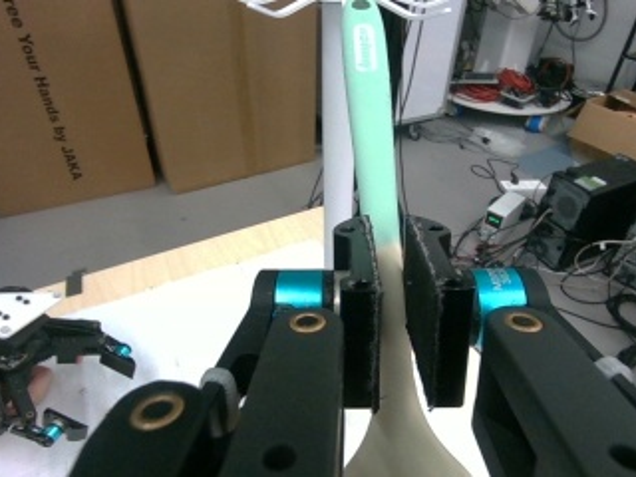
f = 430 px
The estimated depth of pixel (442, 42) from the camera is 230 cm.
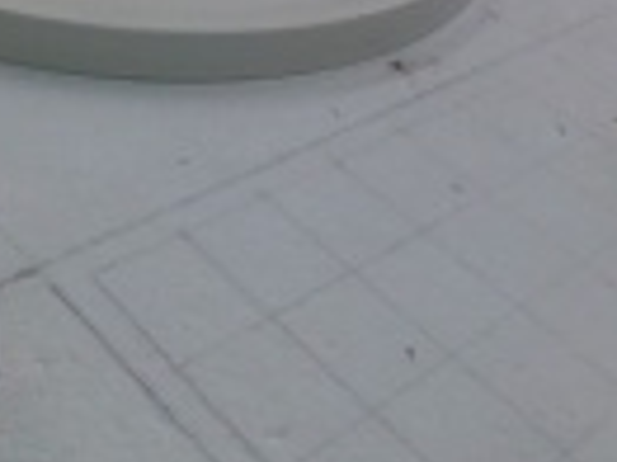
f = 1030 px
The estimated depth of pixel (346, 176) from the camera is 21 cm.
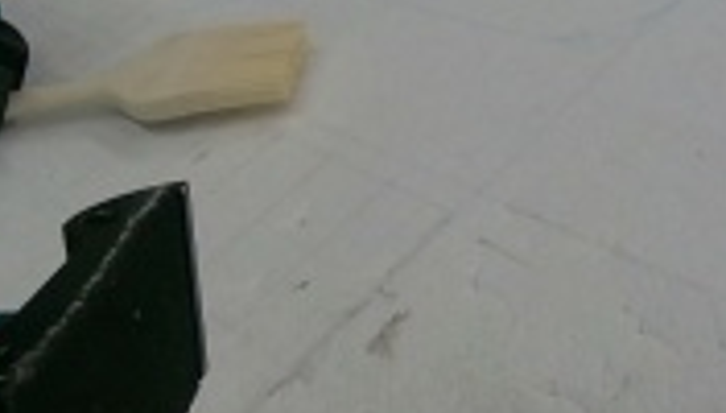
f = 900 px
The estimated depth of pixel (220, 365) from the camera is 18 cm.
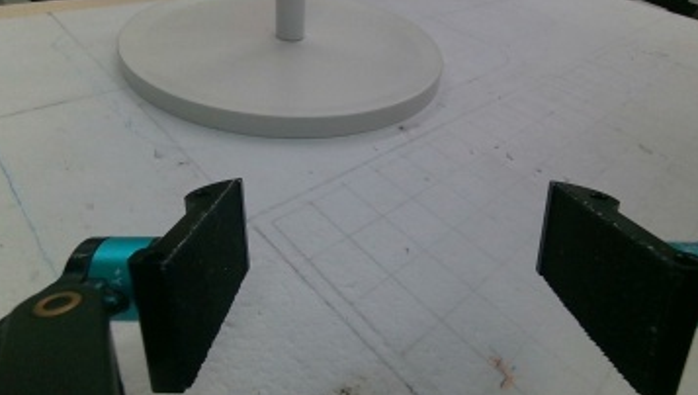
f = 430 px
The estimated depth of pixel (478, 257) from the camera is 17 cm.
